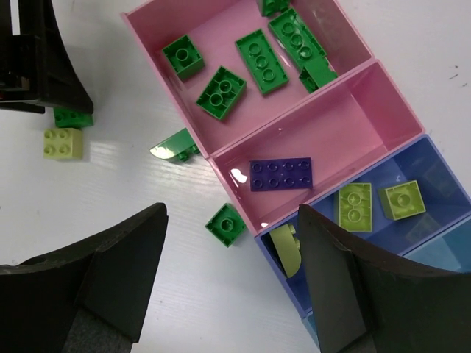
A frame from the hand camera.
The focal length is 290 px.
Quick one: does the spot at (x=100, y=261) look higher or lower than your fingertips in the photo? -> lower
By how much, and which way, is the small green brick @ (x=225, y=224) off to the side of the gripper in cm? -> left 1.1
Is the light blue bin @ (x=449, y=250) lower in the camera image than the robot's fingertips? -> yes
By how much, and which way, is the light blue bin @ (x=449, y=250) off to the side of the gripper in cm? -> right 21.7
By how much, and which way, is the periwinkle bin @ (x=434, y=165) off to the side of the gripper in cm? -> right 17.0
